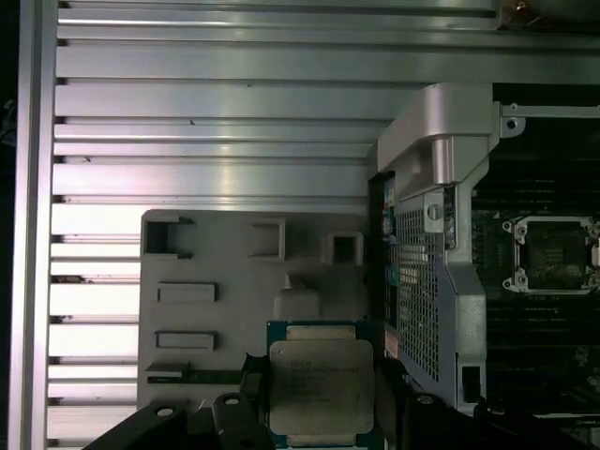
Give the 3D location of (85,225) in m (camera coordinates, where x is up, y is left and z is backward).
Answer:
(0.005, 0.210, -0.365)

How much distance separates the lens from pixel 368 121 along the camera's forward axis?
1.233ft

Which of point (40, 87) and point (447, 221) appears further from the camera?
point (40, 87)

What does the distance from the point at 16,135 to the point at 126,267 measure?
0.175 m

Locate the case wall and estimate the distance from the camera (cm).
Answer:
[437,235], 22.9 cm

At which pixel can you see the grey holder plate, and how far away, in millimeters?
(216, 252), 361 millimeters

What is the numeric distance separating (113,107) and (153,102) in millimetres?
40

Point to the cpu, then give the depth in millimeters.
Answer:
(322, 383), 151 millimeters

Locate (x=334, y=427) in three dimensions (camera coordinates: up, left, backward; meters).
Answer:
(-0.081, -0.015, -0.151)

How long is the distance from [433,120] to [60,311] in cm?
37.5

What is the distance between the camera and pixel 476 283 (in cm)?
20.8

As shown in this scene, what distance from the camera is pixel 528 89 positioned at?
207 mm

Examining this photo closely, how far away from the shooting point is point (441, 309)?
0.729ft

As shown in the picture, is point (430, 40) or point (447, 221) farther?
point (430, 40)

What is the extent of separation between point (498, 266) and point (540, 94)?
7.64 inches

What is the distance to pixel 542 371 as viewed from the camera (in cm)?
35.4

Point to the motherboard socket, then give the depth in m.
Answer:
[551,252], 0.355 m

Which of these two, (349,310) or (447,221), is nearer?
(447,221)

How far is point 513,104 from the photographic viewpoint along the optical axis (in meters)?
0.208

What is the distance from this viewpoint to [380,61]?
378 mm

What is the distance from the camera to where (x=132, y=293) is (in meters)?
0.363
